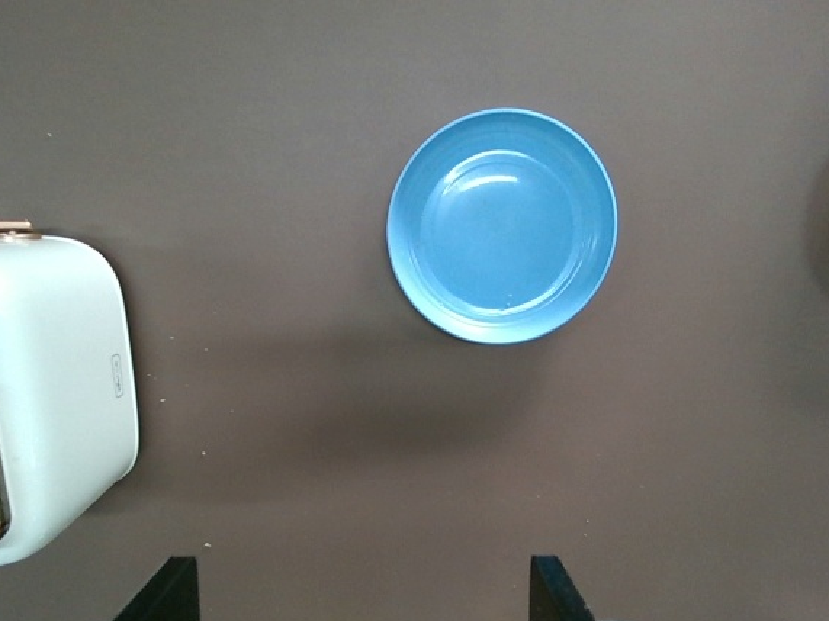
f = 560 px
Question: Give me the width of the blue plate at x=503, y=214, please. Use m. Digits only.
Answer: 0.196

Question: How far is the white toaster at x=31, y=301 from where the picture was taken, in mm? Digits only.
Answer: 376

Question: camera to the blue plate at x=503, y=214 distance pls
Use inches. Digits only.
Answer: 19.5

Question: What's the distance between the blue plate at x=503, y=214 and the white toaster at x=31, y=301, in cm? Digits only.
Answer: 37.0

